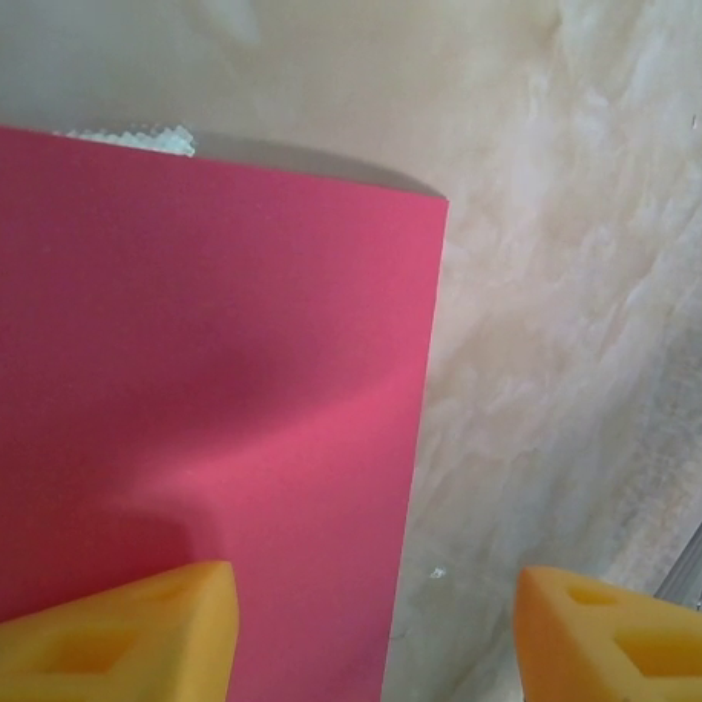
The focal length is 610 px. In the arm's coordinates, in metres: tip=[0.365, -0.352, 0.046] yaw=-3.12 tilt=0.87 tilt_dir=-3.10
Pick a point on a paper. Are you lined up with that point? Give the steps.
Paper: at (164, 351)
Going straight down, the gripper lands at: (280, 531)
Gap right in the picture ≈ -0.016 m
Gap up in the picture ≈ 0.040 m
Picture right, in the arm's axes = (cos(yaw), sin(yaw)) = (cos(-3.12), sin(-3.12)) = (-1.000, -0.022)
Picture up, in the arm's axes = (-sin(yaw), cos(yaw)) = (0.022, -1.000)
Move = gap right × picture right + gap up × picture up = -0.016 × (-1.000, -0.022) + 0.040 × (0.022, -1.000) = (0.017, -0.040) m
New position = tip + move = (0.365, -0.352) + (0.017, -0.040) = (0.382, -0.392) m
Length of the move = √(0.017² + (-0.040)²) = 0.043 m
Lined up (within 0.02 m)? 0.043 ≥ 0.02, so no
